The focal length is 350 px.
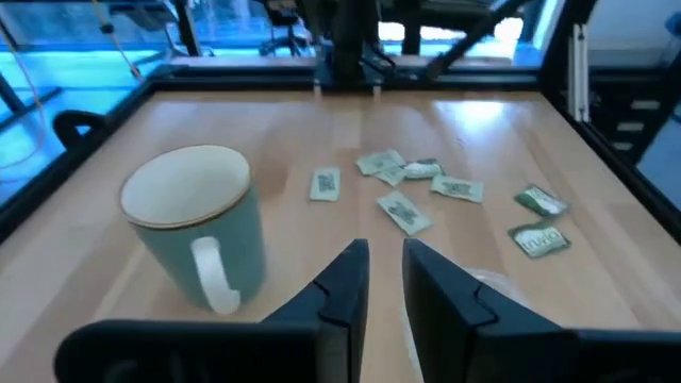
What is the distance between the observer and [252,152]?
489 millimetres

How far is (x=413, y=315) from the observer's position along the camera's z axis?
90 millimetres

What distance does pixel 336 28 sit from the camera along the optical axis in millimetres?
566

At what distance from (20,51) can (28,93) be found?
3.275ft

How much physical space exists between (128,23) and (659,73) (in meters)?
3.499

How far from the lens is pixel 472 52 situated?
0.750m

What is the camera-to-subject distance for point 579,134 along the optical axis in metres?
0.529

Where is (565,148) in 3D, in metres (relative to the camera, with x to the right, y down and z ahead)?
(0.317, -0.067, 0.488)

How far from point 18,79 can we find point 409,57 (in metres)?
3.625

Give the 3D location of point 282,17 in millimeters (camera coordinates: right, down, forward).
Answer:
(-76, -219, 423)

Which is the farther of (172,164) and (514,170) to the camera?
(514,170)

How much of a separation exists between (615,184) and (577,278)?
0.182m

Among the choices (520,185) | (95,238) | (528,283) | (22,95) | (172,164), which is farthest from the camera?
(22,95)

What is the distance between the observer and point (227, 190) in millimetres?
245

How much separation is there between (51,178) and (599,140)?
29.37 inches

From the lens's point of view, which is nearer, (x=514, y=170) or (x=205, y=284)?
(x=205, y=284)

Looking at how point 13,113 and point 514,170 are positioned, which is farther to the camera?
point 13,113

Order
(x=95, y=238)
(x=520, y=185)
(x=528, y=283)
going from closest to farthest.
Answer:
(x=528, y=283), (x=95, y=238), (x=520, y=185)

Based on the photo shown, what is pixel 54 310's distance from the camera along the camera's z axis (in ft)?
0.995

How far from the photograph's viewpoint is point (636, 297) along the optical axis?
0.306m

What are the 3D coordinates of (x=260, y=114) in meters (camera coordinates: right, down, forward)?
(-0.139, -0.134, 0.574)

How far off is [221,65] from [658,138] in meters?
0.909

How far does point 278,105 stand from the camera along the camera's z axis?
596 millimetres
